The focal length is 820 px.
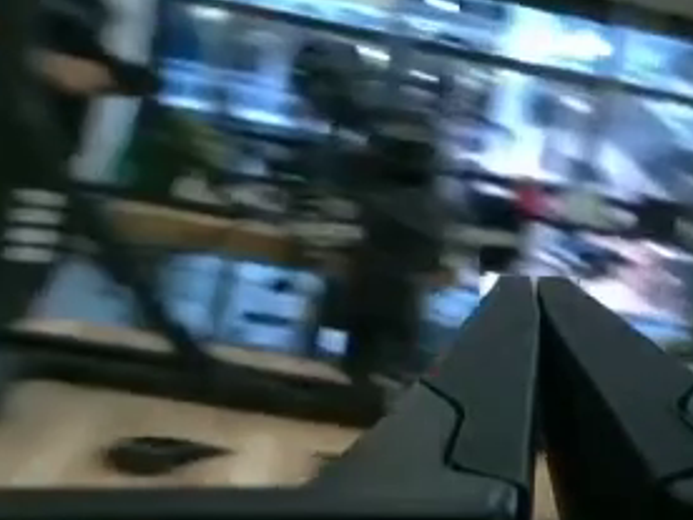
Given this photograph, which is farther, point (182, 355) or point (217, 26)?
point (217, 26)

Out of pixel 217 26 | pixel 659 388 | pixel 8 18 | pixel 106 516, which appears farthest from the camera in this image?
pixel 217 26

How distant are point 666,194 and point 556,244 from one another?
64.8 cm

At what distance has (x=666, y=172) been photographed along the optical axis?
13.463 ft

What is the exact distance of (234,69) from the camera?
3873 millimetres

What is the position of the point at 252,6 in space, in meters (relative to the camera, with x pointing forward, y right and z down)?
(3.843, -0.431, -1.186)

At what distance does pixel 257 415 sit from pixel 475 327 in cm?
70.5

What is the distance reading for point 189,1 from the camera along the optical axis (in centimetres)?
379.7

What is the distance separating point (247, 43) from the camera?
12.648 ft

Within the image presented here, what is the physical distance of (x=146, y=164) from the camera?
88.31 inches

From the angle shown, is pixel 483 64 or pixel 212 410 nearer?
pixel 212 410

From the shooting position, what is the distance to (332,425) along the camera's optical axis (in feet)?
2.555

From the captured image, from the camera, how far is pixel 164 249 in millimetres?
1876

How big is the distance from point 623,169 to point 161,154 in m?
2.672

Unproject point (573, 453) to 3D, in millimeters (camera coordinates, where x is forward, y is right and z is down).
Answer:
(86, 24, 20)

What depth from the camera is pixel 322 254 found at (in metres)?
0.632

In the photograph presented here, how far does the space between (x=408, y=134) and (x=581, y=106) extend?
12.102 ft

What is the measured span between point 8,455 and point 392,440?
2.052 feet

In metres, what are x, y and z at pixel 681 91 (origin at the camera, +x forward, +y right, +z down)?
(4.038, 1.754, -0.877)

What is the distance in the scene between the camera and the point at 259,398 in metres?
0.791

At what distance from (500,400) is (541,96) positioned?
4.199 m

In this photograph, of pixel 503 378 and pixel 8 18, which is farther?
pixel 8 18

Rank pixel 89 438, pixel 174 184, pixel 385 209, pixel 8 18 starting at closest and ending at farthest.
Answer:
pixel 385 209 → pixel 89 438 → pixel 8 18 → pixel 174 184
